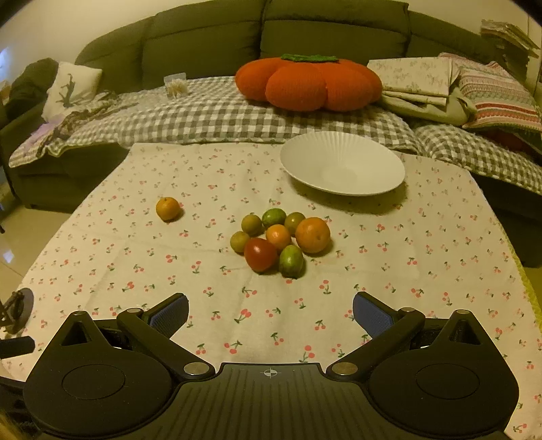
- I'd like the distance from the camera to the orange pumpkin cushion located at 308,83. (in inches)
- I'd say 17.4 in.
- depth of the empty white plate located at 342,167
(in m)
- It's roughly 0.440 m from the lens.
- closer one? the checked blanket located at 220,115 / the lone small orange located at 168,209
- That would be the lone small orange.
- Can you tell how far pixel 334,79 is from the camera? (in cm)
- Somewhere near 44.3 cm.
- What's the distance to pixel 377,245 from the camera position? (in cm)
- Estimated at 30.6 cm.
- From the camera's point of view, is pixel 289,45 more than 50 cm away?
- yep
